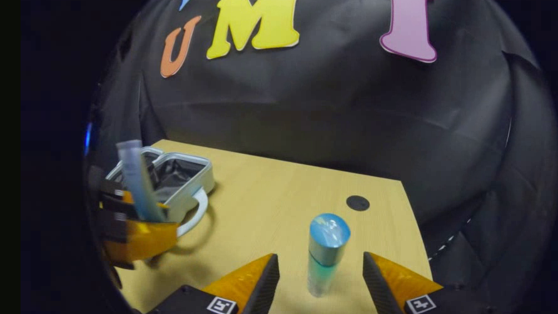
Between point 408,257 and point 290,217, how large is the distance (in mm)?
271

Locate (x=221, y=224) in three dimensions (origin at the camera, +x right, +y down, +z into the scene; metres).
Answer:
(-0.129, 0.158, 0.413)

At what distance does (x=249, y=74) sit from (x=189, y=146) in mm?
417

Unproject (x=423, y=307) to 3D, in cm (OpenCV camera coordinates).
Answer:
(5.7, 6.9, 4.6)

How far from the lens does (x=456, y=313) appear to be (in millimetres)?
33

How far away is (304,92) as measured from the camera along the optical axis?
603 mm

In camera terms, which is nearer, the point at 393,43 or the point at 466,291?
the point at 466,291

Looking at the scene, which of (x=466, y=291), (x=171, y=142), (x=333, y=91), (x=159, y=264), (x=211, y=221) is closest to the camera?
(x=466, y=291)

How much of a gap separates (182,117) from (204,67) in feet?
0.818

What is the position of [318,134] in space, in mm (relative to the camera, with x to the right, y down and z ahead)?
(123, -83, 650)

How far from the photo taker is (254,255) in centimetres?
33.4

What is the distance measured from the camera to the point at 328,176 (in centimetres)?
60.8

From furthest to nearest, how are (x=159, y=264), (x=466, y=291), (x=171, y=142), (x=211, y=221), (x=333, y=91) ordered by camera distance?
(x=171, y=142) → (x=333, y=91) → (x=211, y=221) → (x=159, y=264) → (x=466, y=291)

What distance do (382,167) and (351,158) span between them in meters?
0.114

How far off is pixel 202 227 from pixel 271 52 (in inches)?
22.66

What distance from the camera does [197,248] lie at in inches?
13.64

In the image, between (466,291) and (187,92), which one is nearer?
(466,291)

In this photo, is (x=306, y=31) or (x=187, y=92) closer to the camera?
(x=306, y=31)

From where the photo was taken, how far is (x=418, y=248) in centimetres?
31.4

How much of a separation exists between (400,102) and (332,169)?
0.339 metres

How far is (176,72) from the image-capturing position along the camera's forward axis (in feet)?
2.270

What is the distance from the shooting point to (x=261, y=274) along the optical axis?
0.109 m

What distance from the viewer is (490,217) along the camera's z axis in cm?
44.7
